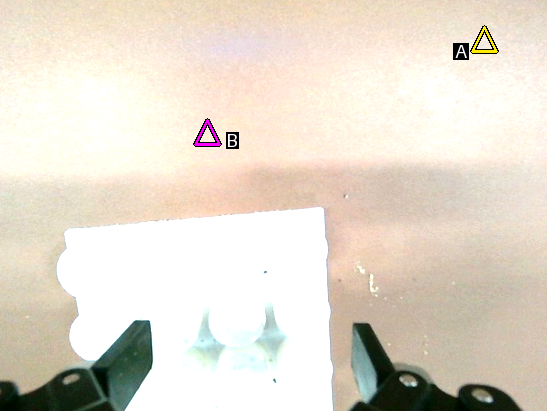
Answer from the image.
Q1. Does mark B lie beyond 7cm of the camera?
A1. yes

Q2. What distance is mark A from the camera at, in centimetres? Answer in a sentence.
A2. It's 17.0cm away.

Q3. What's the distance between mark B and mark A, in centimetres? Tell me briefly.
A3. Roughly 14.8cm in a straight line.

